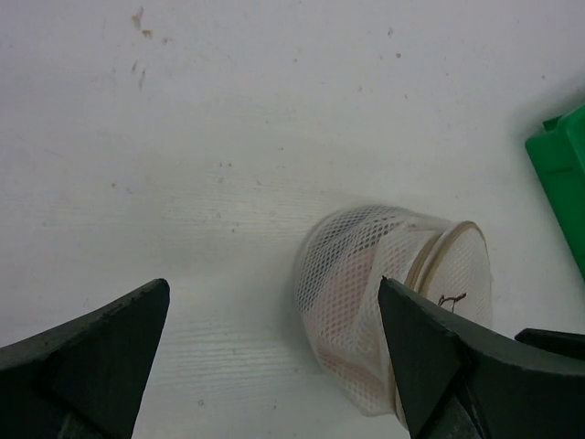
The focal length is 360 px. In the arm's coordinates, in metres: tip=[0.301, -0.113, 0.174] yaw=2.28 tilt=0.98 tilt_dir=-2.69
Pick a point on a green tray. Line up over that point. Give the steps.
Green tray: pixel (555, 150)
Going straight down, the gripper lands at: (218, 267)
Error right in the picture ≈ 0.395 m
Error up in the picture ≈ 0.137 m
Picture right, in the arm's axes = (cos(yaw), sin(yaw)) = (cos(2.28), sin(2.28)) = (-0.651, 0.759)
Picture up, in the arm's axes = (-sin(yaw), cos(yaw)) = (-0.759, -0.651)
Move = error right × picture right + error up × picture up = 0.395 × (-0.651, 0.759) + 0.137 × (-0.759, -0.651) = (-0.361, 0.211) m
Goal = tip + move = (0.301, -0.113) + (-0.361, 0.211) = (-0.060, 0.098) m
Length of the move = √((-0.361)² + 0.211²) = 0.418 m
Already lined up (within 0.02 m)? 0.418 ≥ 0.02, so no
